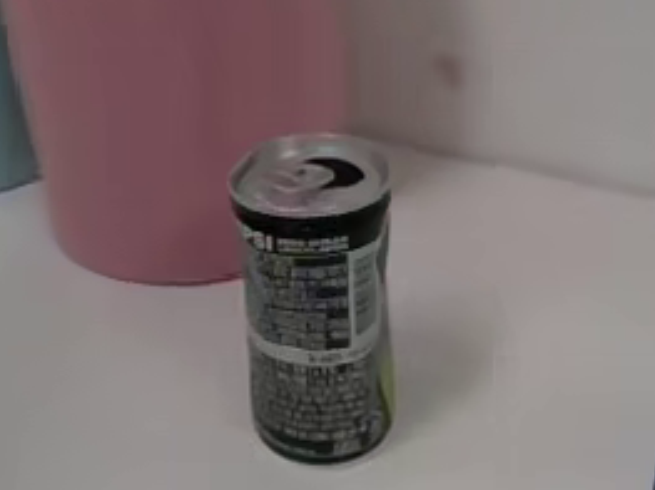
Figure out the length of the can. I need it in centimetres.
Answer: 11.1 cm
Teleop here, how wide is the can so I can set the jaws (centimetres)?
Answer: 4.3 cm
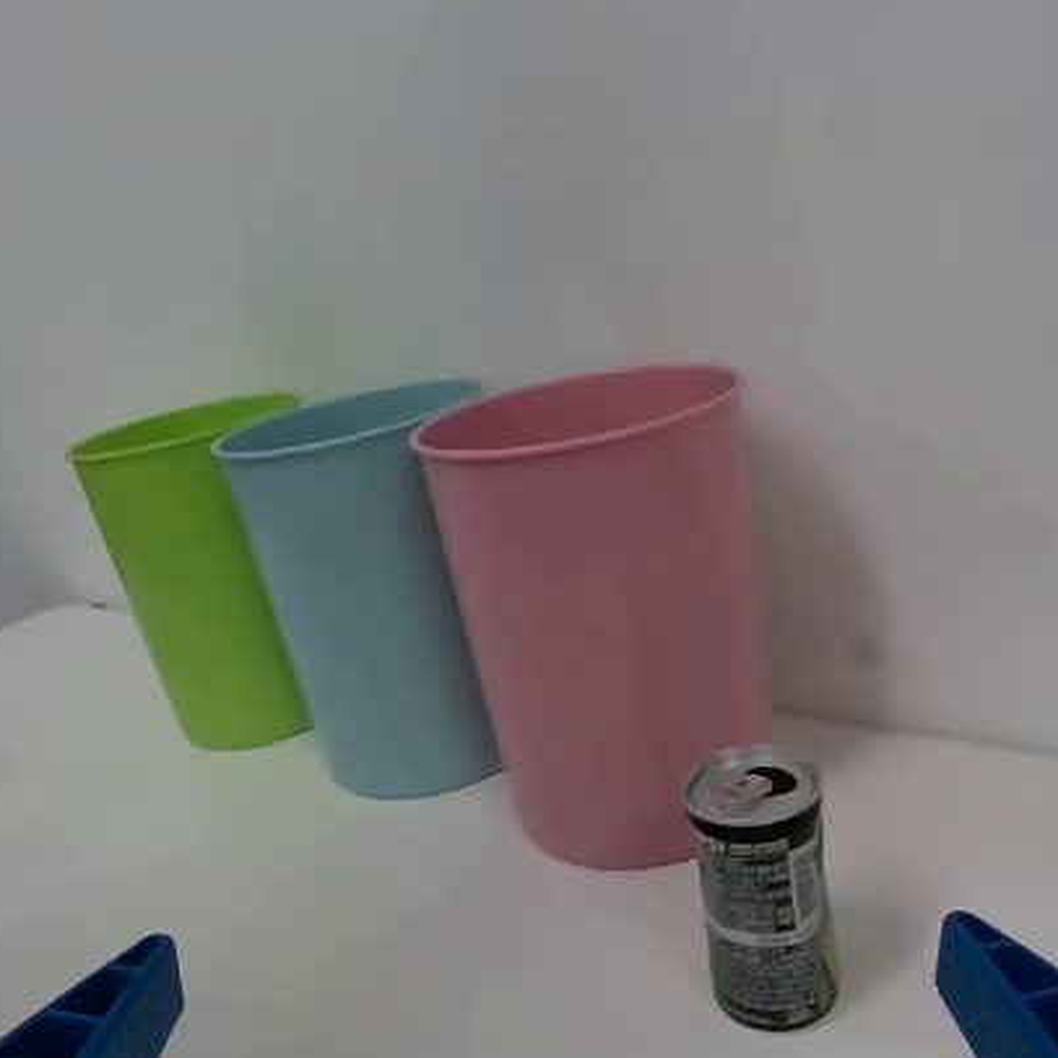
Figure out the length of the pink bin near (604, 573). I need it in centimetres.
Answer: 26.8 cm
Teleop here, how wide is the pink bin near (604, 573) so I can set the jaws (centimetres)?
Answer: 14.1 cm
